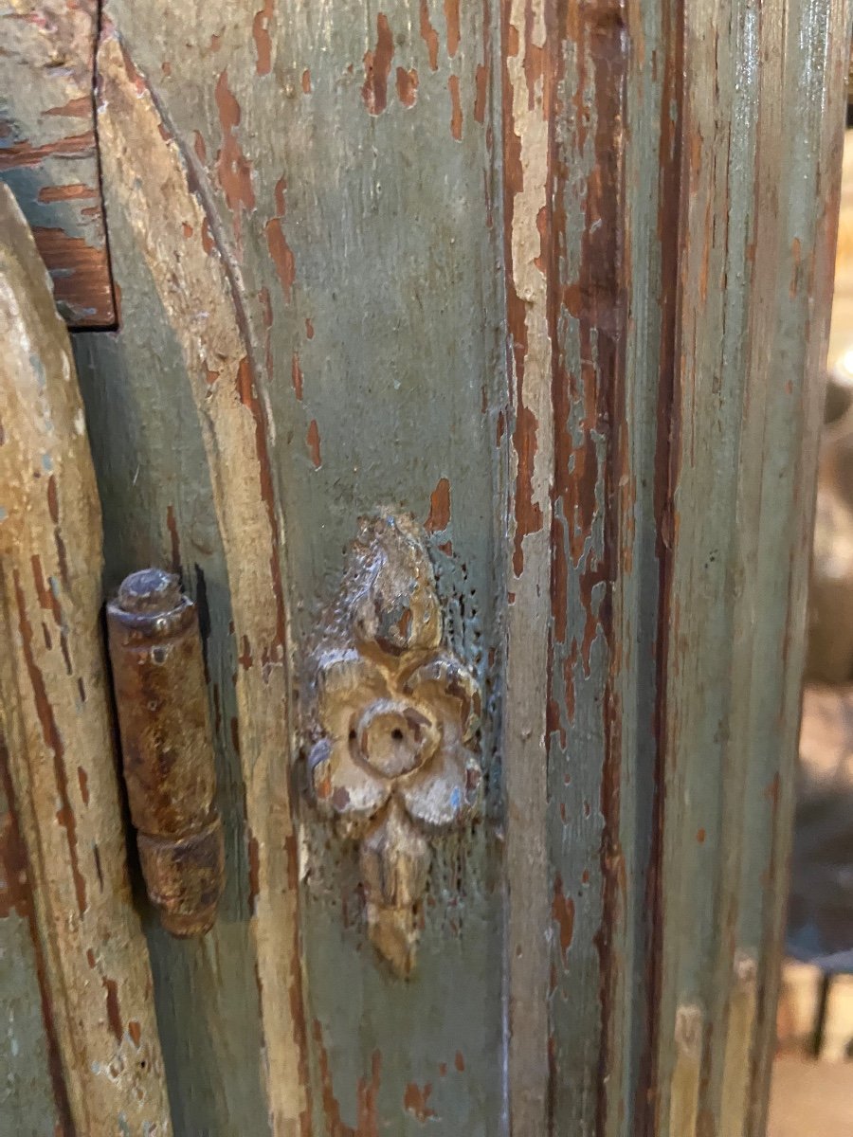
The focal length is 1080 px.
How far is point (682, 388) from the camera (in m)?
0.255
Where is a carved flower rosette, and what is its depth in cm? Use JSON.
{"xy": [393, 728], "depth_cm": 26.4}
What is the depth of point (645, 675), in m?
0.271
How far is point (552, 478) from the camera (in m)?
0.255
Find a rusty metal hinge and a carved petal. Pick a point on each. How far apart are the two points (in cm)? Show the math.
Rusty metal hinge: pixel (169, 749), depth ≈ 23.8 cm
Carved petal: pixel (442, 789), depth ≈ 26.8 cm
Difference across the image ≈ 6.2 cm
Depth difference = 26.8 − 23.8 = 3.0 cm
Total distance = √(difference across the image² + depth difference²) = √(6.2² + 3.0²) = 6.9 cm
